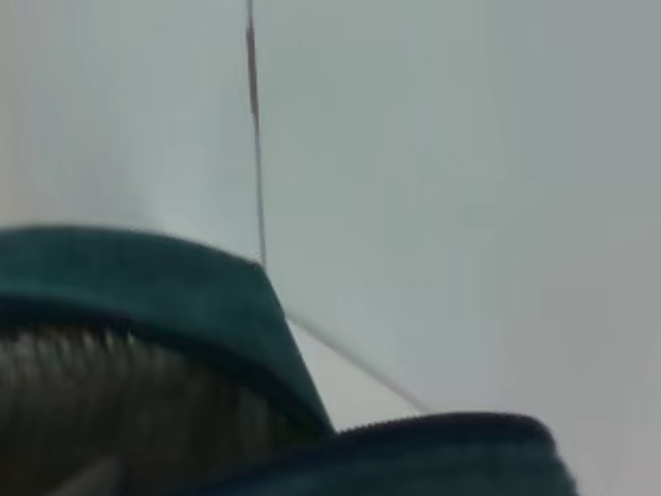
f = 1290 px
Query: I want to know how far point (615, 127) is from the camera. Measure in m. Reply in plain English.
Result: From the viewpoint of this photo, point (615, 127) is 0.426 m away.
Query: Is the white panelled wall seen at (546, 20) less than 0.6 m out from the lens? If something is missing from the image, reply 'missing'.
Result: yes
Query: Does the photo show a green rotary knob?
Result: no
